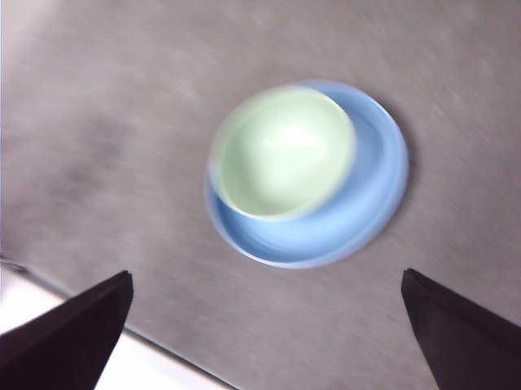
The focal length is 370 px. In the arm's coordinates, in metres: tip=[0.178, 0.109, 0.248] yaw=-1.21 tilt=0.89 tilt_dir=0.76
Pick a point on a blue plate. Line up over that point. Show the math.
Blue plate: at (321, 237)
Going straight down, the gripper lands at: (380, 331)
Gap right in the image ≈ -0.045 m
Gap up in the image ≈ 0.085 m
Image right, in the arm's axes = (cos(yaw), sin(yaw)) = (cos(-1.21), sin(-1.21)) = (0.353, -0.936)
Image up, in the arm's axes = (-sin(yaw), cos(yaw)) = (0.936, 0.353)
Move = gap right * image right + gap up * image up = -0.045 * (0.353, -0.936) + 0.085 * (0.936, 0.353) = (0.064, 0.072) m
Goal = tip + move = (0.178, 0.109) + (0.064, 0.072) = (0.242, 0.181) m
Length of the move = sqrt(0.064^2 + 0.072^2) = 0.096 m
Already lined up (within 0.02 m)? 0.096 >= 0.02, so no
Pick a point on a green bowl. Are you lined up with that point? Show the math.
Green bowl: at (285, 146)
Going straight down, the gripper lands at: (380, 331)
Gap right in the image ≈ -0.076 m
Gap up in the image ≈ 0.189 m
Image right, in the arm's axes = (cos(yaw), sin(yaw)) = (cos(-1.21), sin(-1.21)) = (0.353, -0.936)
Image up, in the arm's axes = (-sin(yaw), cos(yaw)) = (0.936, 0.353)
Move = gap right * image right + gap up * image up = -0.076 * (0.353, -0.936) + 0.189 * (0.936, 0.353) = (0.150, 0.138) m
Goal = tip + move = (0.178, 0.109) + (0.150, 0.138) = (0.328, 0.247) m
Length of the move = sqrt(0.150^2 + 0.138^2) = 0.204 m
Lined up (within 0.02 m)? 0.204 >= 0.02, so no
